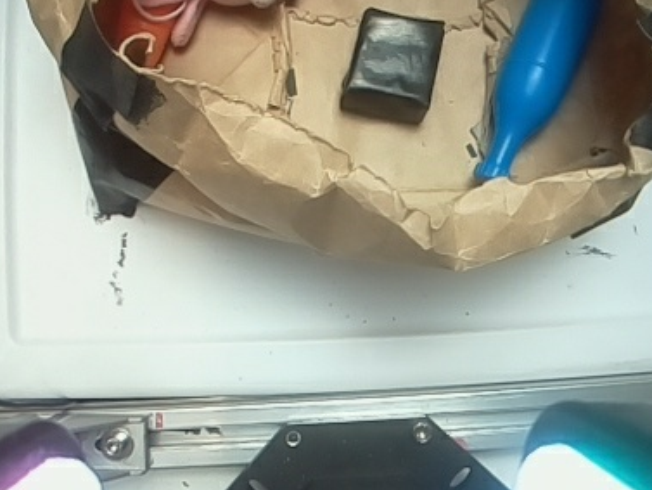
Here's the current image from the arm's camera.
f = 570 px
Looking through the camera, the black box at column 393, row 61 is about 27.2 cm away.
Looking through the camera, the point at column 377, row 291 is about 28.2 cm away.
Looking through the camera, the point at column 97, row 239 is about 27.9 cm away.
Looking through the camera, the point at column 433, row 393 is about 28.0 cm away.
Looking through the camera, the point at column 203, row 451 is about 27.4 cm away.
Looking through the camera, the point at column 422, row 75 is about 27.1 cm away.
